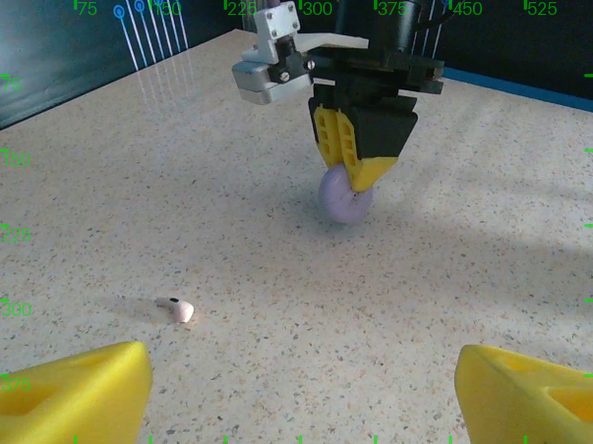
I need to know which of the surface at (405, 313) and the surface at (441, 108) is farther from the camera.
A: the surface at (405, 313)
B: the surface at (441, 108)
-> B: the surface at (441, 108)
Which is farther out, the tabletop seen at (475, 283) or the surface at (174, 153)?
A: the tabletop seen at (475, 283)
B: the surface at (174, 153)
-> B: the surface at (174, 153)
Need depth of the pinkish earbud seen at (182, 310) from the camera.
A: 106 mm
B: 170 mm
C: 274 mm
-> C: 274 mm
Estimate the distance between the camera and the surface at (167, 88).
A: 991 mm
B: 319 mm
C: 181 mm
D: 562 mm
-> D: 562 mm
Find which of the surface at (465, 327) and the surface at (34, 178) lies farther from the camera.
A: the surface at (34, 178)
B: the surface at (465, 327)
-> A: the surface at (34, 178)
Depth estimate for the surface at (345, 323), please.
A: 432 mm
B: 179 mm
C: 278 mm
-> C: 278 mm
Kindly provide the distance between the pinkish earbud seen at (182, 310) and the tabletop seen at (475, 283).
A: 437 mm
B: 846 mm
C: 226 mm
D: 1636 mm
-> C: 226 mm
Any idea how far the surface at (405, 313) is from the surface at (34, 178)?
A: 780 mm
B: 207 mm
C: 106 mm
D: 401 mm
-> D: 401 mm
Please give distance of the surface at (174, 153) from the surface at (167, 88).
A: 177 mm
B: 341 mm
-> A: 177 mm
